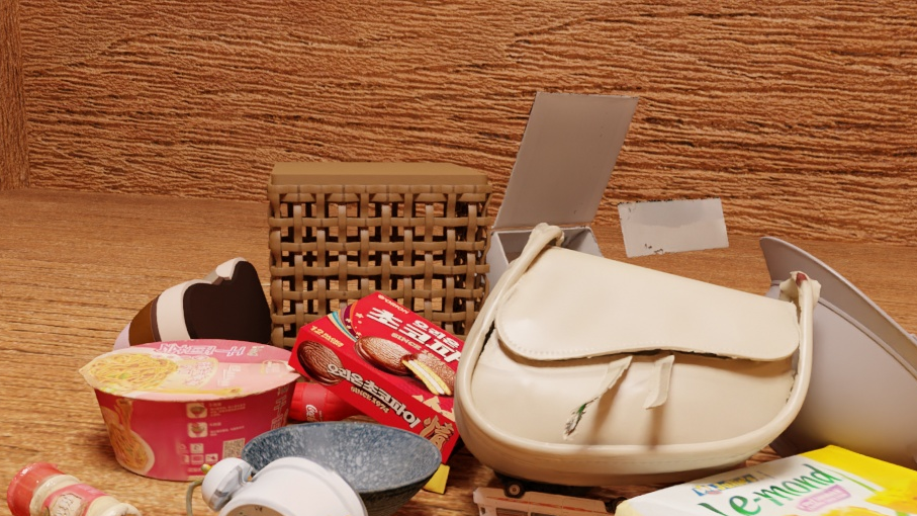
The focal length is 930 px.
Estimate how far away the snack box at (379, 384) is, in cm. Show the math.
Edges: (294, 342), (458, 439)
Physical size ≈ 15.9 cm
Size in the image = √((458 − 294)² + (439 − 342)²) = 191 px
Distance = focal length × physical size ÷ size in the image = 930 × 15.9 ÷ 191 = 77.4 cm
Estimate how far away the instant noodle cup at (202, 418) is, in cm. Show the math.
Edges: (81, 375), (298, 375)
Physical size ≈ 18.1 cm
Size in the image = 298 − 81 = 217 px
Distance = focal length × physical size ÷ size in the image = 930 × 18.1 ÷ 217 = 77.6 cm
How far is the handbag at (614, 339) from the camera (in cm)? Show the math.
Edges: (459, 358), (813, 358)
Physical size ≈ 23.4 cm
Size in the image = 813 − 459 = 354 px
Distance = focal length × physical size ÷ size in the image = 930 × 23.4 ÷ 354 = 61.5 cm
